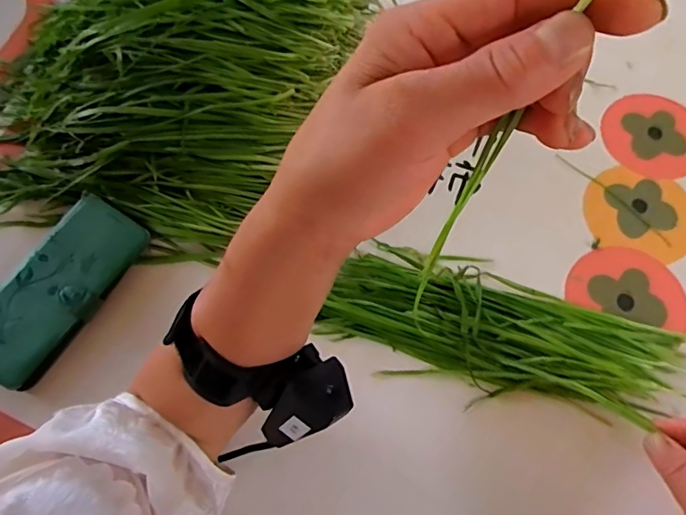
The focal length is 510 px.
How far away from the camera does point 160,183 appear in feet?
1.477

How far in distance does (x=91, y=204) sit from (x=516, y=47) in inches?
15.25

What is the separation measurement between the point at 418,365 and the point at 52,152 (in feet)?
1.241

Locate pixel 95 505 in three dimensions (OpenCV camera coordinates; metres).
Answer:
(-0.125, 0.125, 0.252)

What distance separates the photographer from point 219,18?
1.380 feet

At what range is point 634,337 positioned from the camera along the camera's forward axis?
1.334 ft

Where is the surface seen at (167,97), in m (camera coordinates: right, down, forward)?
(-0.149, -0.136, 0.427)

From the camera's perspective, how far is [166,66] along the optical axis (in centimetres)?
42.5

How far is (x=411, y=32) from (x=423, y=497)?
0.321m

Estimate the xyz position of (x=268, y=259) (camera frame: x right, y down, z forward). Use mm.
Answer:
(-31, 1, 213)

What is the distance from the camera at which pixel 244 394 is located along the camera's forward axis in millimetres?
290

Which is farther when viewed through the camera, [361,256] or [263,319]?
[361,256]

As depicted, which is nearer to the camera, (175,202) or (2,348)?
(2,348)

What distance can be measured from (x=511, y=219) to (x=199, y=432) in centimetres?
30.9

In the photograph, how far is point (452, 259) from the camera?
0.437 meters

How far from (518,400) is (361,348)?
123 mm

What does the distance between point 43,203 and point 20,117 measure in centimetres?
10.9

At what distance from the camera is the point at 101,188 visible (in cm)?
44.3

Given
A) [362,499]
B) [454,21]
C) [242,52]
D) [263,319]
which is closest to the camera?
[454,21]

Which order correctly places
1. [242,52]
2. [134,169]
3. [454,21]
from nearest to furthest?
[454,21] < [242,52] < [134,169]

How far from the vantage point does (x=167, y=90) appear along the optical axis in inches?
16.72

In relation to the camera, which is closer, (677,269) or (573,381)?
(573,381)

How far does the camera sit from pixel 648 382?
1.278 feet
